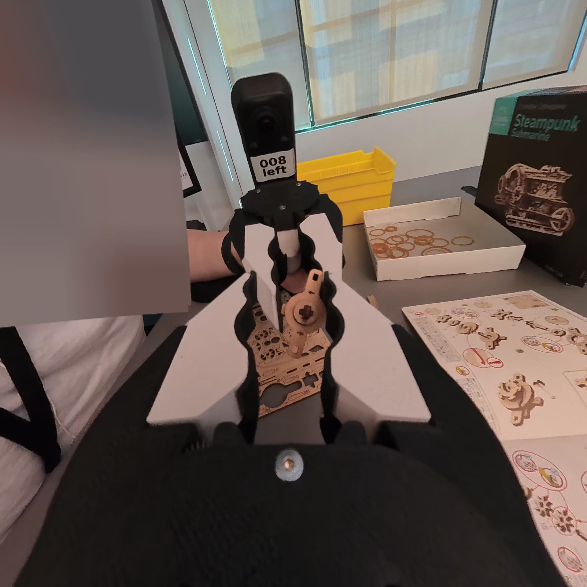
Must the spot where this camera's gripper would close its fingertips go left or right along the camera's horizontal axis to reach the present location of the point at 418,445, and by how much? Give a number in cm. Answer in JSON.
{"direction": "right", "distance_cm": 3.0}

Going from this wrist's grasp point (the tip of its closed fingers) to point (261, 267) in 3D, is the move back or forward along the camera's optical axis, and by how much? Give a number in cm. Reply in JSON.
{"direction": "forward", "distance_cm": 2.1}

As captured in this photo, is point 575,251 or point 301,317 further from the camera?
point 575,251

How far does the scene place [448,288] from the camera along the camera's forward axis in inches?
12.03

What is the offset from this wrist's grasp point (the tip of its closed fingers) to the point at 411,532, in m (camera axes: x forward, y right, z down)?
(-0.111, 0.022, 0.054)

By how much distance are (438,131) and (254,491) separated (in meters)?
3.15

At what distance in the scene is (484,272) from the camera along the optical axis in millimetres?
314

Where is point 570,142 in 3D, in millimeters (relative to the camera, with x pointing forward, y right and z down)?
(241, 271, -147)

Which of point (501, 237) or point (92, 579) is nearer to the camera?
point (92, 579)

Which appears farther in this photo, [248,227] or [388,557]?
[248,227]

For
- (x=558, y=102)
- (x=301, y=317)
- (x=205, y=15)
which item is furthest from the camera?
(x=205, y=15)

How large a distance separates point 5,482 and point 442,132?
3225 millimetres

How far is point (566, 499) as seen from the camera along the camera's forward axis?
143 millimetres

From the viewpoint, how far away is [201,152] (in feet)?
7.67

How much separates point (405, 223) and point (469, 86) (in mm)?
2851

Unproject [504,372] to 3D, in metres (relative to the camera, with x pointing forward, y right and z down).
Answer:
(0.193, 0.166, 0.062)

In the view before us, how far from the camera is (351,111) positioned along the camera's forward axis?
236.9 cm

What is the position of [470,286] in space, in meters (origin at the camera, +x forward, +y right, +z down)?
(0.301, 0.216, -0.009)

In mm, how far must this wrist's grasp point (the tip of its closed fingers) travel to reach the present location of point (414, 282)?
237

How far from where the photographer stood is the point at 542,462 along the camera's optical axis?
0.16m

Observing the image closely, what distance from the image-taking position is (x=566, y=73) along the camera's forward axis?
212.6 centimetres

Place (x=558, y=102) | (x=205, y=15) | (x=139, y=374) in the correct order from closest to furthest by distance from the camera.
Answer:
1. (x=139, y=374)
2. (x=558, y=102)
3. (x=205, y=15)

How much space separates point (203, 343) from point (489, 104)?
130.82 inches

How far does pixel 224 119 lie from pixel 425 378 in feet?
9.76

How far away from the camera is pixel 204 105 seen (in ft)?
7.05

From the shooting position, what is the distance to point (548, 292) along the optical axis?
0.27 meters

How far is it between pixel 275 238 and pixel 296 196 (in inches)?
2.21
